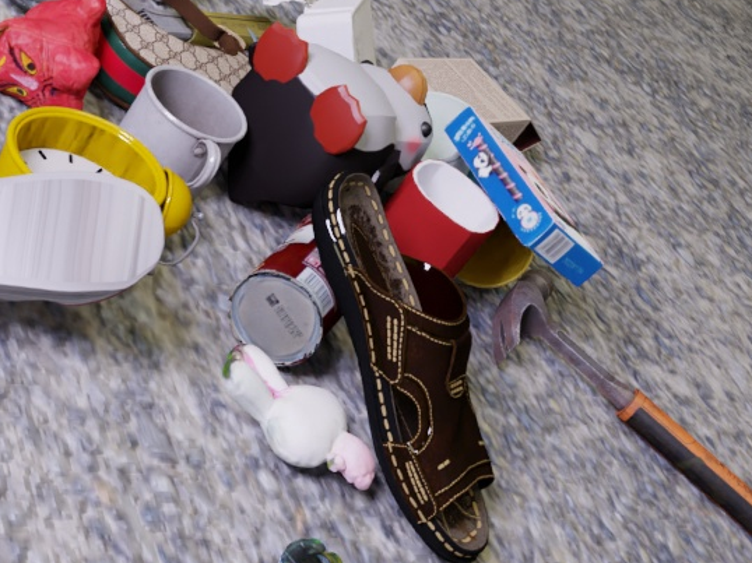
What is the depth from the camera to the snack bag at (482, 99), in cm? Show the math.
Edge pixels: (402, 58), (535, 144)
True size across the view ≈ 16.2 cm
Apparent size = √((535 - 402)² + (144 - 58)²) = 158 px
Focal length ≈ 1280 px
Distance = focal length × true size / apparent size = 1280 × 16.2 / 158 = 131.2 cm
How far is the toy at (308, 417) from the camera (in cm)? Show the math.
Edge pixels: (221, 374), (377, 468)
True size across the view ≈ 11.5 cm
Apparent size = √((377 - 221)² + (468 - 374)²) = 182 px
Distance = focal length × true size / apparent size = 1280 × 11.5 / 182 = 80.9 cm
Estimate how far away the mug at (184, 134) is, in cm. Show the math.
Edge pixels: (148, 71), (241, 139)
True size across the view ≈ 8.5 cm
Apparent size = √((241 - 148)² + (139 - 71)²) = 115 px
Distance = focal length × true size / apparent size = 1280 × 8.5 / 115 = 94.6 cm
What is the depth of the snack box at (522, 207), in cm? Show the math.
Edge pixels: (459, 111), (583, 283)
True size across the view ≈ 17.4 cm
Apparent size = √((583 - 459)² + (283 - 111)²) = 212 px
Distance = focal length × true size / apparent size = 1280 × 17.4 / 212 = 105.1 cm
